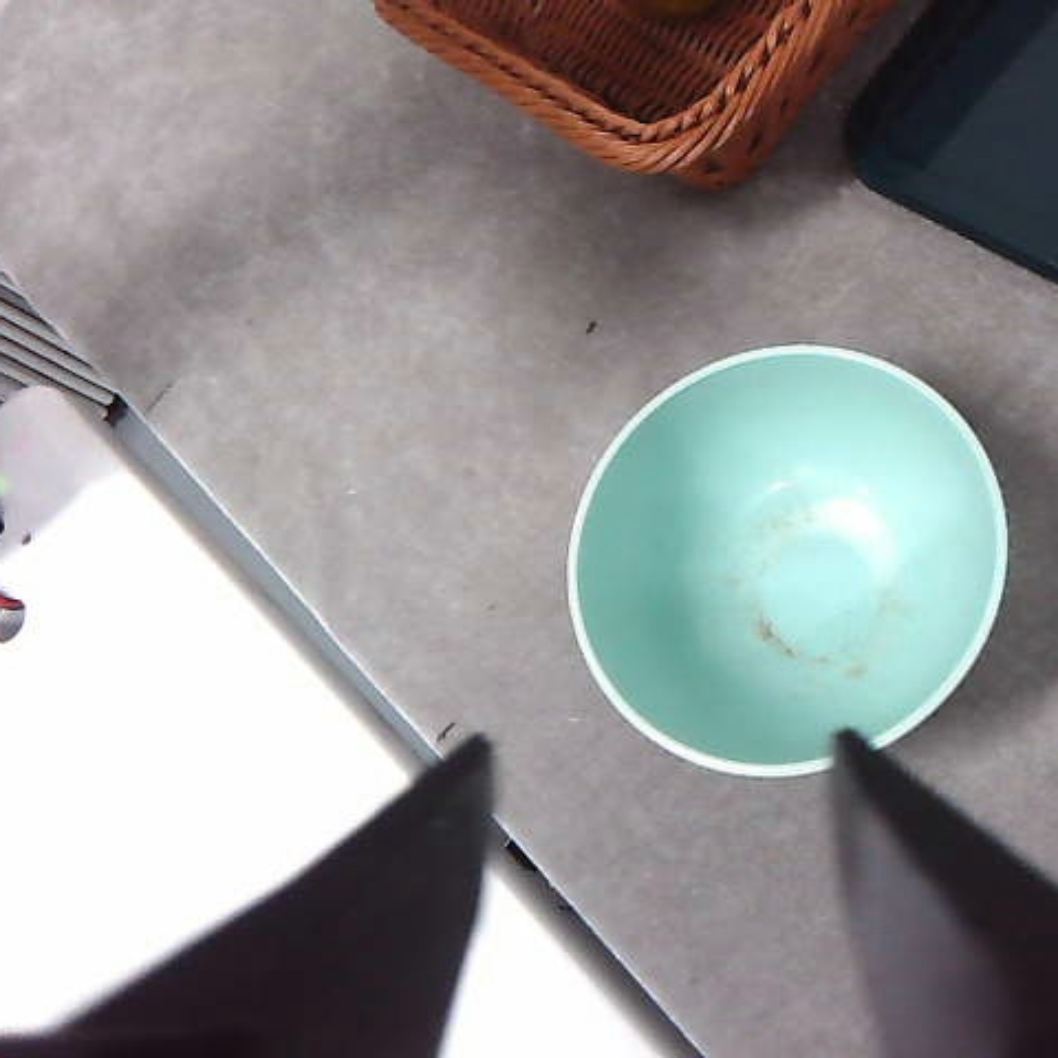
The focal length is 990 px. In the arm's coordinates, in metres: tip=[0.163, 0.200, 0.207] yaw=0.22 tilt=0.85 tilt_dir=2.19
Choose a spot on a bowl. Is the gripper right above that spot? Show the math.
Bowl: at (787, 556)
Going straight down, the gripper lands at: (912, 865)
Offset right in the image ≈ -0.030 m
Offset up in the image ≈ 0.095 m
Image right, in the arm's axes = (cos(yaw), sin(yaw)) = (cos(0.22), sin(0.22)) = (0.976, 0.218)
Image up, in the arm's axes = (-sin(yaw), cos(yaw)) = (-0.218, 0.976)
Move = offset right × image right + offset up × image up = -0.030 × (0.976, 0.218) + 0.095 × (-0.218, 0.976) = (-0.050, 0.086) m
New position = tip + move = (0.163, 0.200) + (-0.050, 0.086) = (0.113, 0.286) m
Length of the move = √((-0.050)² + 0.086²) = 0.099 m
Lined up (within 0.02 m)? 0.099 ≥ 0.02, so no
